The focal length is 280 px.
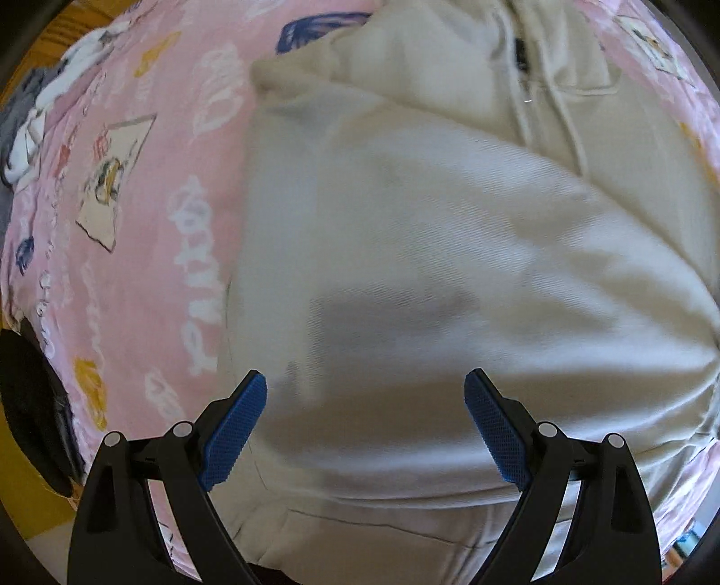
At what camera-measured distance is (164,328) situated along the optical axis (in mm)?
197

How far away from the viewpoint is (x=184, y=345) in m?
0.19

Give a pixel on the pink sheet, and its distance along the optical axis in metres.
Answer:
(135, 234), 0.206 metres

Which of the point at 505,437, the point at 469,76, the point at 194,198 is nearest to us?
the point at 505,437

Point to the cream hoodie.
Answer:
(440,252)

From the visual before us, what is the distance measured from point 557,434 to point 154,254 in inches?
11.47

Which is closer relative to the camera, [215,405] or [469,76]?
[215,405]

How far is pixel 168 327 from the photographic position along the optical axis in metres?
0.20

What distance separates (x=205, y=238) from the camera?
18.1 cm

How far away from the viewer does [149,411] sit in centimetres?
20.6

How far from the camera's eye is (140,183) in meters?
0.20

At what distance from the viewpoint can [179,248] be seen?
189 mm

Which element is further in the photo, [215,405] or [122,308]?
[122,308]

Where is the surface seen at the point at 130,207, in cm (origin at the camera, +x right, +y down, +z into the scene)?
(-24.2, -9.9, 20.8)

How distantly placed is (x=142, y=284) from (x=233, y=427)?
212mm

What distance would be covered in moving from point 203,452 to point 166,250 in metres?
0.20

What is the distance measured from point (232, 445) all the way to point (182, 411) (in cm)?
17.0

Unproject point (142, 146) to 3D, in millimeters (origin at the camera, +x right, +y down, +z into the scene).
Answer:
(-244, -173, 205)

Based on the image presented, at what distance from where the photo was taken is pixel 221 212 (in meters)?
0.18
